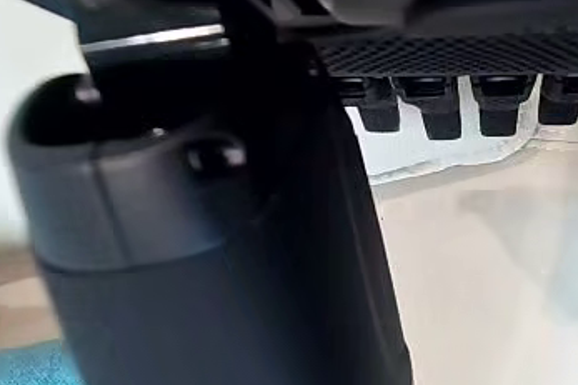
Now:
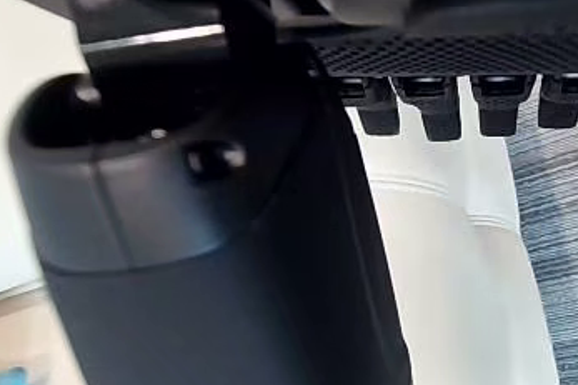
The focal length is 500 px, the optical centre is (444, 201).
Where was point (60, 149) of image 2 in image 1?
on the gripper
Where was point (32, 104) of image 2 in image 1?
on the gripper
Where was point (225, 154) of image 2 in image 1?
on the gripper
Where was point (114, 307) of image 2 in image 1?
on the gripper
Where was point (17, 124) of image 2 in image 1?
on the gripper
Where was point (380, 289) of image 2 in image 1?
on the gripper
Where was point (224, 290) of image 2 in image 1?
on the gripper
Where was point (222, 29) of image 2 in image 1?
on the gripper
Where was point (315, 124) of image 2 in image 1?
on the gripper
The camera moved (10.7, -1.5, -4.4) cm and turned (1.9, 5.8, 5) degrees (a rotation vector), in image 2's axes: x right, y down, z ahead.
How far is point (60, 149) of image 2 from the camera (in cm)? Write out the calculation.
Match in image 1: it moves with the camera, so can't triangulate
Estimated depth ≈ 4.1 cm
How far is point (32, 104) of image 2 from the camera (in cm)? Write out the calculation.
Match in image 1: it moves with the camera, so can't triangulate
Estimated depth ≈ 4.4 cm
